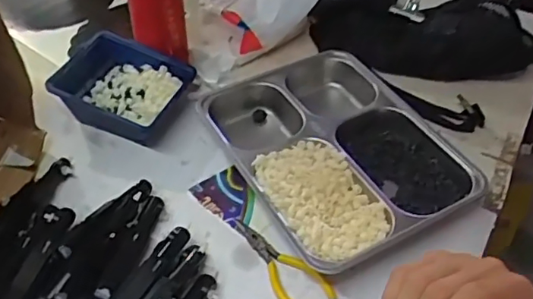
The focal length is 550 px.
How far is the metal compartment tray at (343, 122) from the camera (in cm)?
62.6
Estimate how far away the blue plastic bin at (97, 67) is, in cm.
67.2
